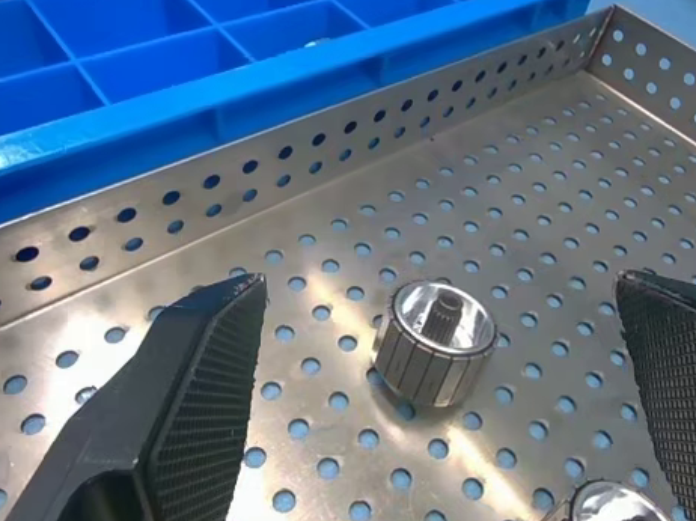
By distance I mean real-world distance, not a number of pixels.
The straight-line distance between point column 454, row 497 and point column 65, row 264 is 0.153 meters.
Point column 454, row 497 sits 0.191 meters from the camera.
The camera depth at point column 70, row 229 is 0.201 meters.
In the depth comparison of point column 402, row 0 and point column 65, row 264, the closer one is point column 65, row 264.
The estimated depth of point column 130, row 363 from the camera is 0.072 meters.
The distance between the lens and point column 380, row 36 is 0.247 meters.
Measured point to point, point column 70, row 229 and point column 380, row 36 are 0.144 meters apart.
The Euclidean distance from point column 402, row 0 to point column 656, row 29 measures 0.146 meters.
